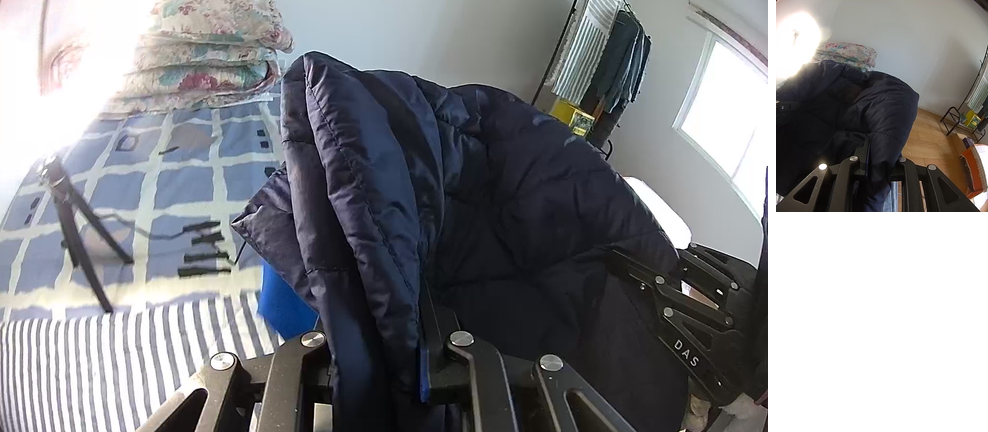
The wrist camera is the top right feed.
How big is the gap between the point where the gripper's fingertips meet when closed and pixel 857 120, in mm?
48

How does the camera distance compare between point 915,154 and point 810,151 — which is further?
point 915,154

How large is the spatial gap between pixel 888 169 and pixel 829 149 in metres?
0.105

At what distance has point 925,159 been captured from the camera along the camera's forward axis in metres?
0.790

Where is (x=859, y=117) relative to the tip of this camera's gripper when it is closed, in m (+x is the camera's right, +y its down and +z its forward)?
(-0.030, -0.026, 0.030)

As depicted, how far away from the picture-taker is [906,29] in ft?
3.418

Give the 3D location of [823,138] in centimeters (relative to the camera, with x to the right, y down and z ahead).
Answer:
(-9.7, 5.3, 14.0)

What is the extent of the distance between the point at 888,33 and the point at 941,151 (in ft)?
5.297

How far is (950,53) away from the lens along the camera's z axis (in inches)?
44.28

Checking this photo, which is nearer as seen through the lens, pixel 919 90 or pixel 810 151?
pixel 810 151

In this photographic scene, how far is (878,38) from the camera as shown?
111.5 cm

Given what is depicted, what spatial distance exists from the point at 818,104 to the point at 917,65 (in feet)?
4.695

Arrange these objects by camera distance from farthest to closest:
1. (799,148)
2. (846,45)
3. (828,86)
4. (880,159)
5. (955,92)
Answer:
(955,92)
(846,45)
(828,86)
(799,148)
(880,159)

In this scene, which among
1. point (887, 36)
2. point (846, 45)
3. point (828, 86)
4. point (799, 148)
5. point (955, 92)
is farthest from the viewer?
point (955, 92)

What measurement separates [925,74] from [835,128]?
4.939 ft

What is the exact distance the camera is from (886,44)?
1168mm

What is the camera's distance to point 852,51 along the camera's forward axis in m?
0.791

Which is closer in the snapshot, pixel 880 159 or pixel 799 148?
pixel 880 159

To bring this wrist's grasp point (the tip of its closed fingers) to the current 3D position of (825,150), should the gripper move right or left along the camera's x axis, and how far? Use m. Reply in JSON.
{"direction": "left", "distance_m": 0.080}

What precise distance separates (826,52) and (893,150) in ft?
3.420

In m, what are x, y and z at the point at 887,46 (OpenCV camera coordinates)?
(0.078, -0.814, 1.180)

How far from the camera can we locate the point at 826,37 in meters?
0.929

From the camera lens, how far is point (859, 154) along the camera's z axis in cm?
8.1

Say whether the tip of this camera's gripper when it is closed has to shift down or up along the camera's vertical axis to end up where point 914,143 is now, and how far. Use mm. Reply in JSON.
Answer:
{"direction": "down", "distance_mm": 330}

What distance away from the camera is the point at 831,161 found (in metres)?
0.117

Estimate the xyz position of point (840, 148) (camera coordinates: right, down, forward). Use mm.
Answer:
(-61, 61, 128)

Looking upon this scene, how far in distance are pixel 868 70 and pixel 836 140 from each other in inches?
34.70
